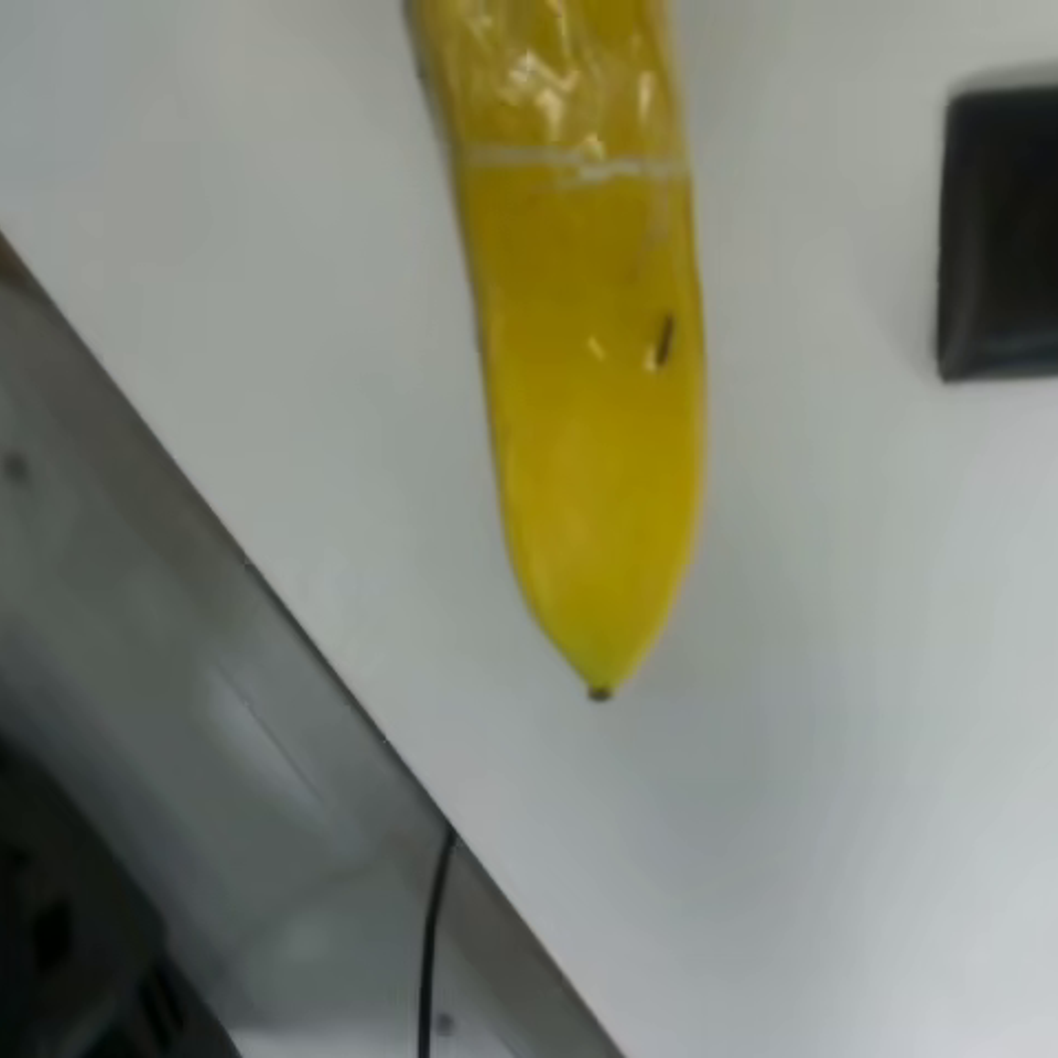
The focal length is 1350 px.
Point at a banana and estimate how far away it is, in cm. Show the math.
Position in the image: (591, 375)
Endpoints: (480, 355), (701, 313)
Size in pixels = √((701 − 480)² + (355 − 313)²) = 225 px
Physical size ≈ 5.8 cm
Distance = focal length × physical size ÷ size in pixels = 1350 × 5.8 ÷ 225 = 34.8 cm
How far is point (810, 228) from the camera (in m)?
0.348
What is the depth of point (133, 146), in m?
0.356
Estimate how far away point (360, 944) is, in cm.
51.1
